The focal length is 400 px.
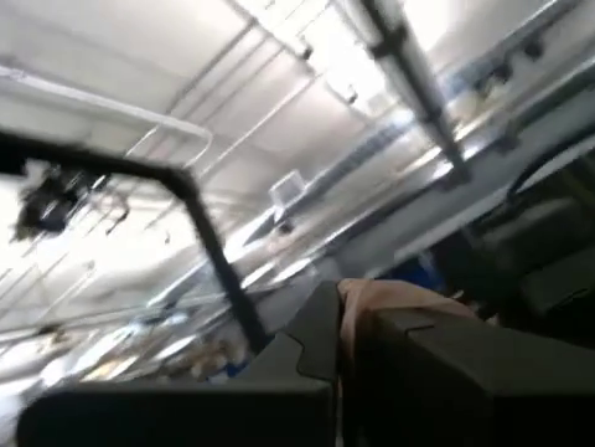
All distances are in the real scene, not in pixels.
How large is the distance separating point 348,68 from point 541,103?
2574 mm

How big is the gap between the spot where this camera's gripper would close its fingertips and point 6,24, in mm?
2359

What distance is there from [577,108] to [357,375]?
17.652 ft

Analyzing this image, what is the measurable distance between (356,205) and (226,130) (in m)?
2.418

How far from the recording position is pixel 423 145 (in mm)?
4780

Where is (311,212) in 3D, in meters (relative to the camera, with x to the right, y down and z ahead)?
(0.174, -0.127, 4.905)

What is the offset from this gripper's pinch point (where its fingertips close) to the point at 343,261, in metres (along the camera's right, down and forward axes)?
(0.608, 0.486, 5.233)

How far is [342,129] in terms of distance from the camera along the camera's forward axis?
415.9 cm

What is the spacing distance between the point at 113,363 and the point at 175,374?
1387mm

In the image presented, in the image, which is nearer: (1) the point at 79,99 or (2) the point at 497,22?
(1) the point at 79,99

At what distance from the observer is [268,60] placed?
9.314 ft

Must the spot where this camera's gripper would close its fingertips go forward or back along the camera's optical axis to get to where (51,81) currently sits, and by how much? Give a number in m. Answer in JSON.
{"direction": "forward", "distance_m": 2.046}

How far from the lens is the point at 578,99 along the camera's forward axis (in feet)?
14.273

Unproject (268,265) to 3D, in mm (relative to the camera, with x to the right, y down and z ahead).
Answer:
(-396, 566, 5449)

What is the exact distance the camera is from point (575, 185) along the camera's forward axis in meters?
4.027

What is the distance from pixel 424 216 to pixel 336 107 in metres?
1.990

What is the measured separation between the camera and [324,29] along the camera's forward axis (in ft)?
9.252

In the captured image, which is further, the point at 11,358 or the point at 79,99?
the point at 11,358

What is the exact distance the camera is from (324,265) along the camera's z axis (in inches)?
215.48

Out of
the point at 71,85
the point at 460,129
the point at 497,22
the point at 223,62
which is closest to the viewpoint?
the point at 71,85

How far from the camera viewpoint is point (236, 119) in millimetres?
3235

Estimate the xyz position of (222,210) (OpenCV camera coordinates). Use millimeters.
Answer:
(-842, -145, 4502)

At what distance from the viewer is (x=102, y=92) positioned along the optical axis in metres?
2.386

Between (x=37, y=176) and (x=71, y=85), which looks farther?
(x=37, y=176)

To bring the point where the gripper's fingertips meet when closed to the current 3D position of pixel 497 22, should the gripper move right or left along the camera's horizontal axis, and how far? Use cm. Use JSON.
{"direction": "right", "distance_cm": 171.2}

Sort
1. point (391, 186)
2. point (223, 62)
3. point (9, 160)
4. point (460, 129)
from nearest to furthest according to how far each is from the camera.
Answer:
point (9, 160) < point (223, 62) < point (460, 129) < point (391, 186)

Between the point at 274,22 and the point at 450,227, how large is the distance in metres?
3.223
